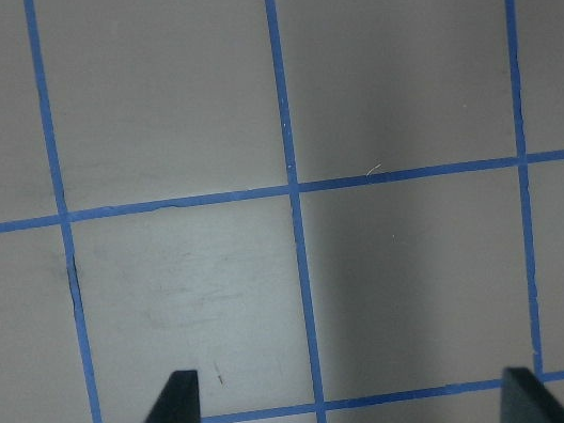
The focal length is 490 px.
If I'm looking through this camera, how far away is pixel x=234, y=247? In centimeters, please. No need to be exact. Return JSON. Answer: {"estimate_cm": 53}
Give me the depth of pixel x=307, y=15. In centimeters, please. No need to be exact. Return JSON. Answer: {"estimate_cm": 50}
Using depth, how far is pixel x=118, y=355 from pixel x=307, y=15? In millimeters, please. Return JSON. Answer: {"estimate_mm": 410}
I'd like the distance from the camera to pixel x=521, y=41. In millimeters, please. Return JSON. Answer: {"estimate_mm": 492}
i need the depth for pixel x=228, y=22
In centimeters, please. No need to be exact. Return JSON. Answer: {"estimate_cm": 50}
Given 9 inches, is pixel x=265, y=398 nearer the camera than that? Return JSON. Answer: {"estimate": false}
